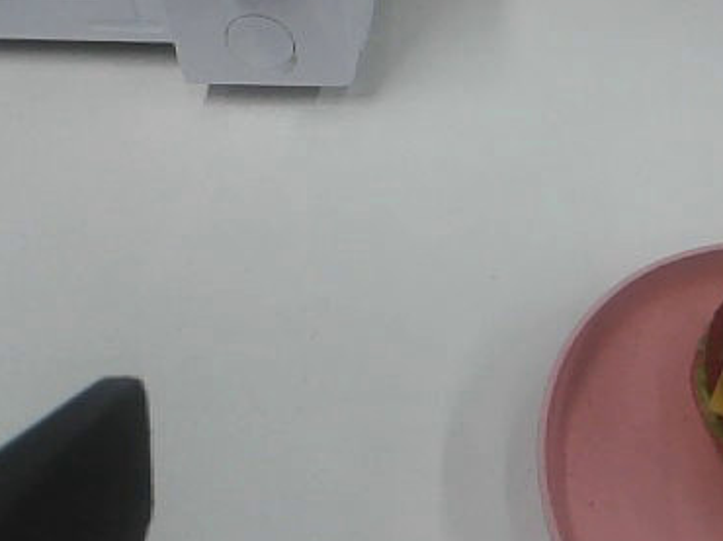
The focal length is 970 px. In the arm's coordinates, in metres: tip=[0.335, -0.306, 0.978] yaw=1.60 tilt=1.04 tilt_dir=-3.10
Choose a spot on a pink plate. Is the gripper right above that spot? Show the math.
Pink plate: pixel (639, 491)
Going straight down, the gripper lands: below the image
Offset right in the image ≈ 0.067 m
Offset up in the image ≈ 0.089 m
Image right, in the arm's axes = (cos(yaw), sin(yaw)) = (cos(1.60), sin(1.60)) = (-0.029, 1.000)
Image up, in the arm's axes = (-sin(yaw), cos(yaw)) = (-1.000, -0.029)
Move = offset right · image right + offset up · image up = 0.067 · (-0.029, 1.000) + 0.089 · (-1.000, -0.029) = (-0.091, 0.064) m
New position = tip + move = (0.335, -0.306) + (-0.091, 0.064) = (0.244, -0.242) m
Distance to move = √((-0.091)² + 0.064²) = 0.111 m
Lined up (within 0.02 m)? 0.111 ≥ 0.02, so no
